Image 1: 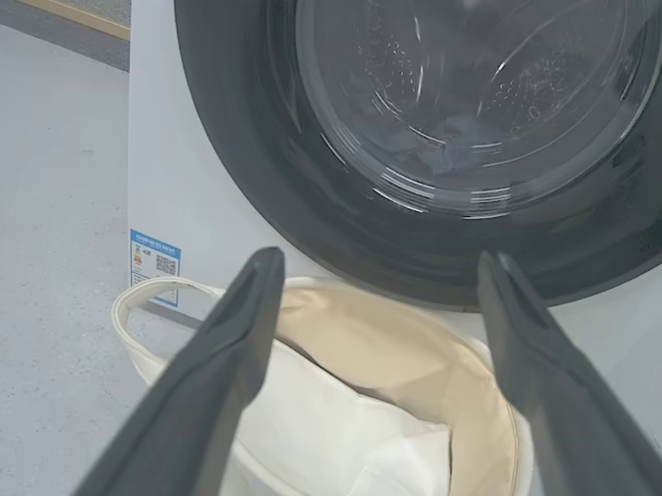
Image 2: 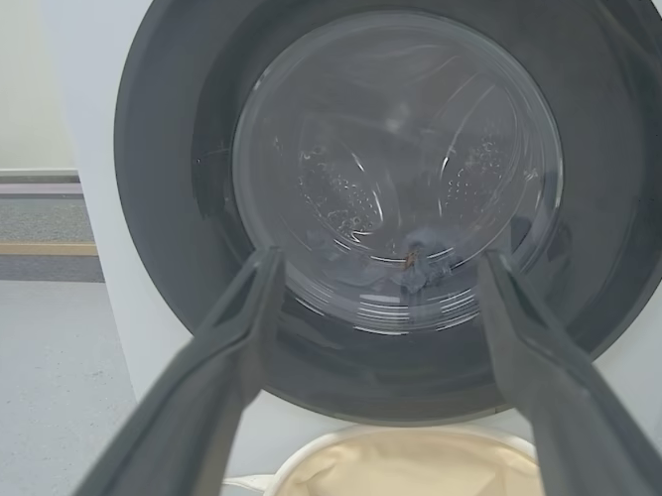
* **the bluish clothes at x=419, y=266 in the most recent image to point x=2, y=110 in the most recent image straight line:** 1.485 m
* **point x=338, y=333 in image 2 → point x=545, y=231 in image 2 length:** 0.225 m
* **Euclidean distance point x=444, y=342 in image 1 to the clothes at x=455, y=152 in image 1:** 0.219 m
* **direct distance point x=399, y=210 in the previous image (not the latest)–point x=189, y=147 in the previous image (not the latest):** 0.231 m
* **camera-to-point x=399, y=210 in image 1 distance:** 0.477 m
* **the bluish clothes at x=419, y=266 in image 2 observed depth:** 0.502 m
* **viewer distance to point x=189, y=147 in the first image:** 0.527 m
